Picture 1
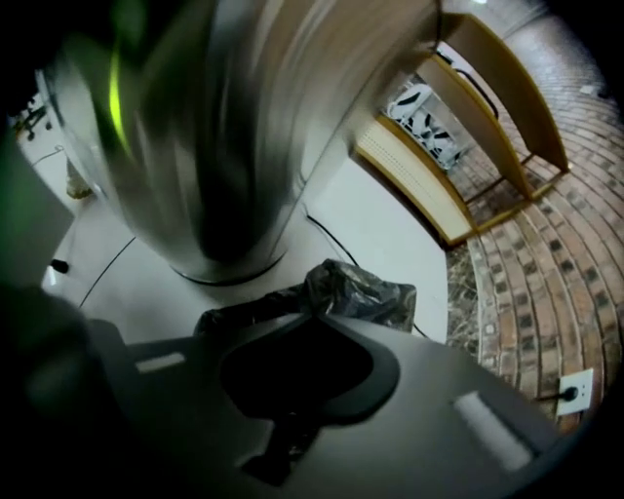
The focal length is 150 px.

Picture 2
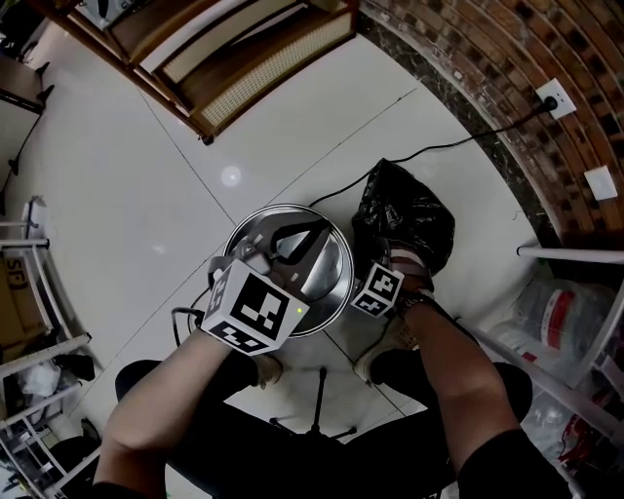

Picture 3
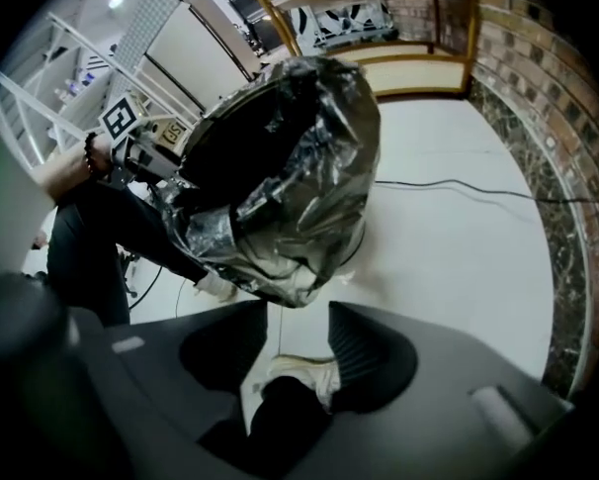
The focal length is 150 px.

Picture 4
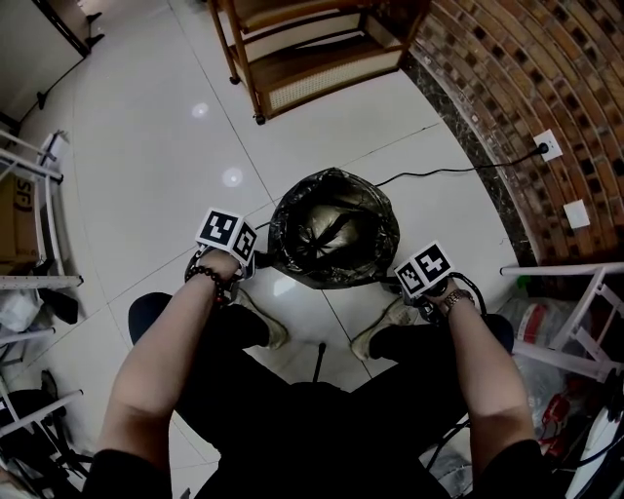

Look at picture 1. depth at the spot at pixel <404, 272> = 36.7 cm
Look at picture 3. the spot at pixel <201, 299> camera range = 49.0 cm
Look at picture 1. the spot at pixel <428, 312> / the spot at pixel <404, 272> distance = 15.6 cm
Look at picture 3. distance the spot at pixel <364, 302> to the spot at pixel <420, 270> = 14.0 cm
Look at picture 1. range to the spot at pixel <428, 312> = 34.9 cm
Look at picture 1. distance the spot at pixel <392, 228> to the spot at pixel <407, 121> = 109.9 cm
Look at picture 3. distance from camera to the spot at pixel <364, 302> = 29.9 cm
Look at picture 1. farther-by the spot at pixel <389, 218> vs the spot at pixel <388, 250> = 7.1 cm
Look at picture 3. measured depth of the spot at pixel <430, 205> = 28.7 cm
